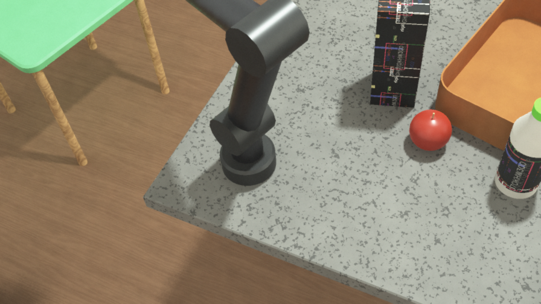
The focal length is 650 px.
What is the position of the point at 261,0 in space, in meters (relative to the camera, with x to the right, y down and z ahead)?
(-0.036, -0.584, 2.524)

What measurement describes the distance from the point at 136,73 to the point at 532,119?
174.4 centimetres

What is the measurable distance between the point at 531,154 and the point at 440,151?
15.8 centimetres

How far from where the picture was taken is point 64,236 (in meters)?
1.946

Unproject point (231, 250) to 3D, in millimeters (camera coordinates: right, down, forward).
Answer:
(-112, 284, 1879)

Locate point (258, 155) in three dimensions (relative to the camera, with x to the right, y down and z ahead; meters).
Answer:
(-0.018, 0.005, 0.924)

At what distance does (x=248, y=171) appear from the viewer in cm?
92.1

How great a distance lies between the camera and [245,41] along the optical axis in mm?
673

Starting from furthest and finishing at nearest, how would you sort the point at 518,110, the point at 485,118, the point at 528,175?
the point at 518,110, the point at 485,118, the point at 528,175

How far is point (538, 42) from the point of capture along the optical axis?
1.076 meters

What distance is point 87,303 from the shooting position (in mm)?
1812

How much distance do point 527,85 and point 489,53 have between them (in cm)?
8.6

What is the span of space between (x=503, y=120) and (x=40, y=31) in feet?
4.428

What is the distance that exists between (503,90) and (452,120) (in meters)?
0.108

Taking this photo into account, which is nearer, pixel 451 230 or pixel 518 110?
pixel 451 230

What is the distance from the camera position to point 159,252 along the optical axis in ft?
6.207

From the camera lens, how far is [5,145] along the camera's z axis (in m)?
2.174

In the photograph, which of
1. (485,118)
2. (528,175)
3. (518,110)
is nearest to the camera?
(528,175)

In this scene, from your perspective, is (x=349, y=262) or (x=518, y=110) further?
(x=518, y=110)

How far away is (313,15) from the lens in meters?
1.156

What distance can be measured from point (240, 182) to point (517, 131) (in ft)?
1.248

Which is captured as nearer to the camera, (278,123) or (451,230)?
(451,230)

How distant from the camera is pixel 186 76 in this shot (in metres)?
2.309
